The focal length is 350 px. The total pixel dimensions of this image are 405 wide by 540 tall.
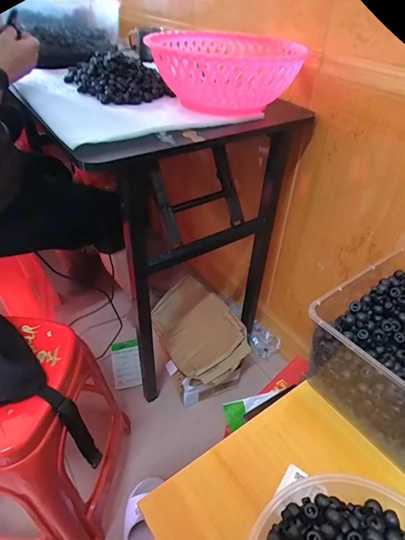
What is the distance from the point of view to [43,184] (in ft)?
2.534

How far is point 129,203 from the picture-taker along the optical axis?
0.680m

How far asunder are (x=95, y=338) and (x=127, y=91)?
684mm

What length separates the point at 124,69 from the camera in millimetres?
783

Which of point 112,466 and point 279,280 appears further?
point 279,280

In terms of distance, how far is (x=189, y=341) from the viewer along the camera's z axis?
103.3 cm

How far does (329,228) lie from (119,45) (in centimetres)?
96.5

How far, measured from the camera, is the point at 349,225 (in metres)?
0.771

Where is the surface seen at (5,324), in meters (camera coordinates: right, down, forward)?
(-0.329, 0.091, 0.586)

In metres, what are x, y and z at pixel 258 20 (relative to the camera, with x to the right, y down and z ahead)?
(0.133, -0.589, 0.830)

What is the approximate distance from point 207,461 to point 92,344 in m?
0.711

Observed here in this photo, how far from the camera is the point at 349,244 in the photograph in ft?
2.578

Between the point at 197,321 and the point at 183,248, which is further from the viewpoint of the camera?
the point at 197,321

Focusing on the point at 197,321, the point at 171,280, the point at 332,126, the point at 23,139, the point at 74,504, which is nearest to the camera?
the point at 74,504

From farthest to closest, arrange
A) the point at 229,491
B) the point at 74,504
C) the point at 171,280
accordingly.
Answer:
the point at 171,280 > the point at 74,504 > the point at 229,491

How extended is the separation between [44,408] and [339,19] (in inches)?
33.25

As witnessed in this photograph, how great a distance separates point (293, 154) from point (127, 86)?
15.53 inches

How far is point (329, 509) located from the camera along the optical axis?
0.371 m

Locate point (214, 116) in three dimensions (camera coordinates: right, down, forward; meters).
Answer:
(0.023, -0.297, 0.678)

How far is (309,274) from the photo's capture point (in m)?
0.934

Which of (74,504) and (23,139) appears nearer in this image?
(74,504)

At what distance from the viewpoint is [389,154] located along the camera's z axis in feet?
2.117

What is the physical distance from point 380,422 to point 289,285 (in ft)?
1.996
